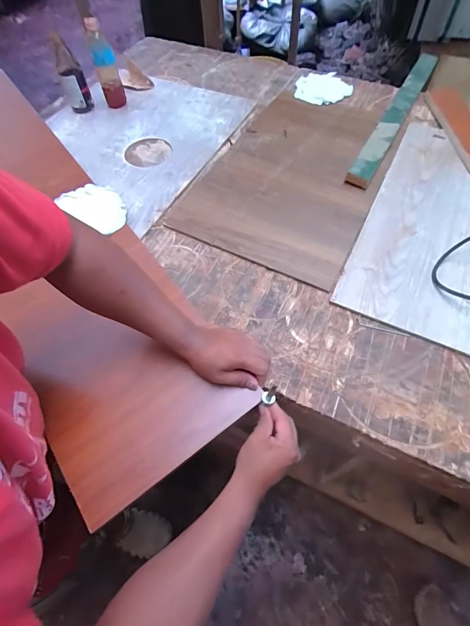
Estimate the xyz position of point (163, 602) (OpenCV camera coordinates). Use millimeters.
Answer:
(-78, 314, 369)

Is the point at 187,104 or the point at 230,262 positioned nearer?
the point at 230,262

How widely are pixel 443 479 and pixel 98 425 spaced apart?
50.8 centimetres

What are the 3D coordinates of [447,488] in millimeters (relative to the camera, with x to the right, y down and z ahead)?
(320, 264, 511)

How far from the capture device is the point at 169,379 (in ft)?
1.730

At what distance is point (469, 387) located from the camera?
20.49 inches

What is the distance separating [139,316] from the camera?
0.437 metres

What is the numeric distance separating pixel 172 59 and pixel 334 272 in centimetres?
92.0

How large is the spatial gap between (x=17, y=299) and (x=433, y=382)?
69.9cm

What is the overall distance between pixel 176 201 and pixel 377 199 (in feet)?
1.415

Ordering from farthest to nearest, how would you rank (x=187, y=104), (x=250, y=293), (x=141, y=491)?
(x=187, y=104) → (x=250, y=293) → (x=141, y=491)

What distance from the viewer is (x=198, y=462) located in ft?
3.983

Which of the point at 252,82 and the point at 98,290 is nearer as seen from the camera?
the point at 98,290

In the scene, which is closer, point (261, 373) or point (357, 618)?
point (261, 373)

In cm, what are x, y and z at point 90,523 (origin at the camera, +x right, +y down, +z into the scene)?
(-18.4, 26.8, 43.3)

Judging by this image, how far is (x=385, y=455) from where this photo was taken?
0.522 meters

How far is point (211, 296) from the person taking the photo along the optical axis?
2.023 feet

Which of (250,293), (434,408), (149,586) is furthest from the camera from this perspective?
(250,293)

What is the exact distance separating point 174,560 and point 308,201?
0.658 metres

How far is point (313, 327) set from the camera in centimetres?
58.1

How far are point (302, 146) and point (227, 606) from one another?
1345 millimetres

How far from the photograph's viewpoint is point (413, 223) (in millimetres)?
685

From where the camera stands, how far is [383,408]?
0.510 m
